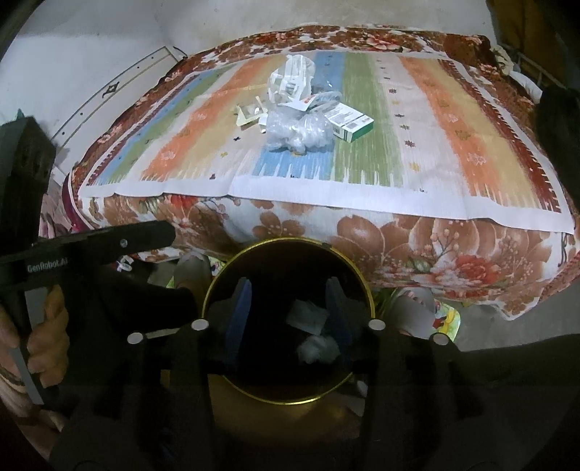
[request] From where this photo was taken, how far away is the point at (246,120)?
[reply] Approximately 435 millimeters.
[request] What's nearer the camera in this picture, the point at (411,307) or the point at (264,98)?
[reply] The point at (411,307) is nearer.
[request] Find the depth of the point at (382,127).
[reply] The camera is 367 millimeters from the point at (382,127).
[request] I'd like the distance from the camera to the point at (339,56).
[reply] Depth: 661 millimeters.
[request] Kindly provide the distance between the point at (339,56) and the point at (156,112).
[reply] 774 millimeters or so.
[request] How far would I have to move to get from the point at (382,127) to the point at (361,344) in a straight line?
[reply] About 410 millimeters.
